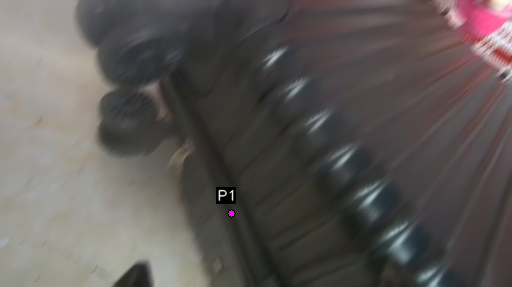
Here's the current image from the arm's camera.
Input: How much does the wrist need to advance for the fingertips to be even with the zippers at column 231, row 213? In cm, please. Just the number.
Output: 8.0
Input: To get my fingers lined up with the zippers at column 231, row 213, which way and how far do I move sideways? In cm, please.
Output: 2.1 left
